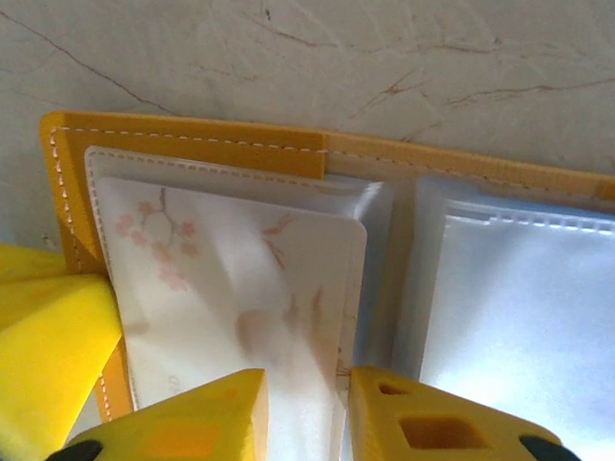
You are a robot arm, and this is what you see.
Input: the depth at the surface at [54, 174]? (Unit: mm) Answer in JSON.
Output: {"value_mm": 95}
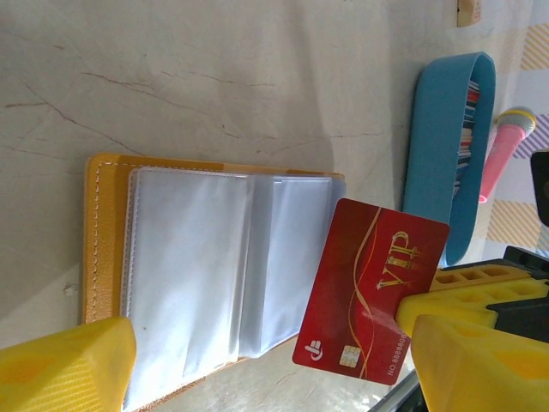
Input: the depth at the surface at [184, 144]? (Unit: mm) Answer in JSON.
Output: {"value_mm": 138}
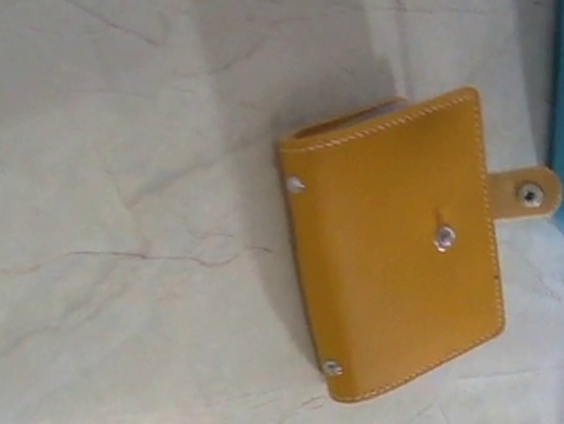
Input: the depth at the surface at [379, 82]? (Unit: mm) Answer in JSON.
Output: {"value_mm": 269}
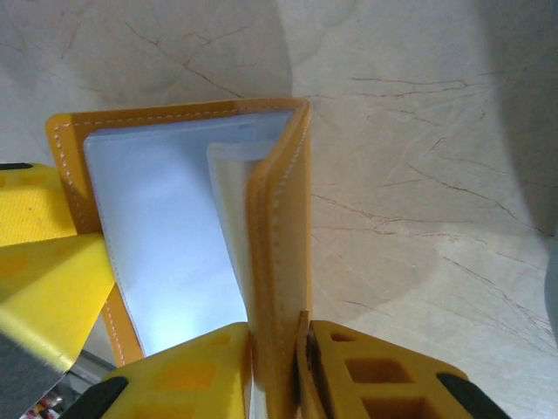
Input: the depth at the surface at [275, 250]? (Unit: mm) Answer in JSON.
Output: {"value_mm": 68}
